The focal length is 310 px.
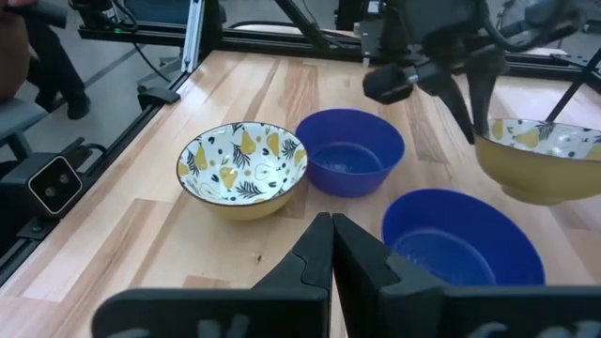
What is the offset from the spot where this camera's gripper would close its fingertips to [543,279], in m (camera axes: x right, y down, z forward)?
(0.162, 0.059, 0.106)

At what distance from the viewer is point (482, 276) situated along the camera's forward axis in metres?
0.262

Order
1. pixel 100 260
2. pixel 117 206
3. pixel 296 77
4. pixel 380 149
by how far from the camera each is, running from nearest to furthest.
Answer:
pixel 100 260, pixel 117 206, pixel 380 149, pixel 296 77

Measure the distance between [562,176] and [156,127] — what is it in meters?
0.437

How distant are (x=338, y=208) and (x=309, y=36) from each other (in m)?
0.397

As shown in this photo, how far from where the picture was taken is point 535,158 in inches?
8.90

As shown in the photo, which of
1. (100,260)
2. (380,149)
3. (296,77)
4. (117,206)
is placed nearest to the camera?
(100,260)

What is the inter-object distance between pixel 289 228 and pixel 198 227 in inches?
3.44

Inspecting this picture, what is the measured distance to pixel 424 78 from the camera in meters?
0.297

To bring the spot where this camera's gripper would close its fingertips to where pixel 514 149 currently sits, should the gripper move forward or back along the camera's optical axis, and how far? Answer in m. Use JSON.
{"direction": "forward", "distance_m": 0.126}

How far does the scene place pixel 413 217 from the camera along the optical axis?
28.5 cm

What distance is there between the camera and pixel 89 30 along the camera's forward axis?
2.047 ft

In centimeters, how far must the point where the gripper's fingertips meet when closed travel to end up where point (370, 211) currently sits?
21.8

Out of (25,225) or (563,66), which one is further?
(563,66)

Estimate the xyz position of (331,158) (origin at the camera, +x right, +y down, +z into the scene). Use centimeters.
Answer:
(3.7, -1.6, 37.6)

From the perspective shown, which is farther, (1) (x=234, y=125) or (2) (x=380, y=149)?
(2) (x=380, y=149)

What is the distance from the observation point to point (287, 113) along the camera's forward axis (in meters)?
0.454

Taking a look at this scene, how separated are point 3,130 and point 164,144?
1.297 feet

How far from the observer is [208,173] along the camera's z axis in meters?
0.310

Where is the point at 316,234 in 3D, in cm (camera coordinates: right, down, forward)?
(0.4, 1.8, 8.7)

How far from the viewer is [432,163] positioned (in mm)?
379

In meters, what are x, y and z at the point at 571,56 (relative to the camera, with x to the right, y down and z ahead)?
(0.555, -0.236, 0.623)

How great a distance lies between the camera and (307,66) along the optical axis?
58.0 cm

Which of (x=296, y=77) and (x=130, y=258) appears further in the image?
(x=296, y=77)

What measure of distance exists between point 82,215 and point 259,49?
450mm

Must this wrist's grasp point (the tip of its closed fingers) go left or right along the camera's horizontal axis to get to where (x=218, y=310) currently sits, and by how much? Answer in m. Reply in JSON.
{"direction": "left", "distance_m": 0.021}

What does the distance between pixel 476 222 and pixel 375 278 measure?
0.835 feet
